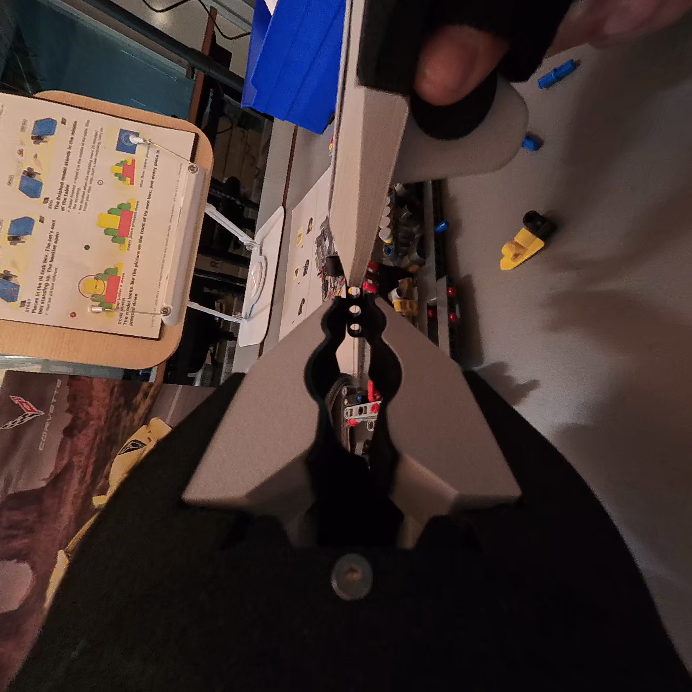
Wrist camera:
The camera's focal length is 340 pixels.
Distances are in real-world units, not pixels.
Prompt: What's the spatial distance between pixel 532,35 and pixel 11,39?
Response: 5053 mm

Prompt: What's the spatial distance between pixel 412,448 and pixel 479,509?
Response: 17 mm

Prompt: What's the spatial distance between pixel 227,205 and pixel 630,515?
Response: 2470 mm

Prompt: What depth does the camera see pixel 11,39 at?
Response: 3107 mm

